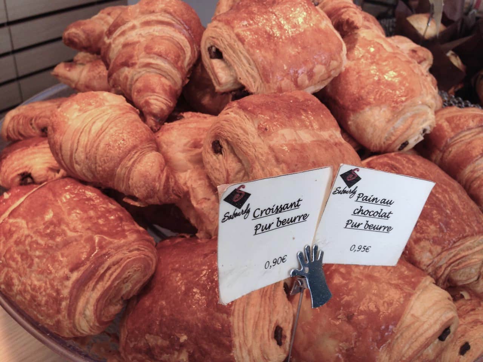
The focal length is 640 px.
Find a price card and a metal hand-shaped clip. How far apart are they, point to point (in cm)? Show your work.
Price card: at (266, 229), depth ~ 38.9 cm
Metal hand-shaped clip: at (313, 275), depth ~ 41.8 cm
Difference in the image plane ~ 4.6 cm
Depth difference = 41.8 - 38.9 = 2.9 cm
Straight-line distance = sqrt(difference in the image plane**2 + depth difference**2) = sqrt(4.6**2 + 2.9**2) = 5.4 cm
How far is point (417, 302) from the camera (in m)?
0.468
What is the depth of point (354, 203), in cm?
41.1
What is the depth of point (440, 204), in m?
0.548
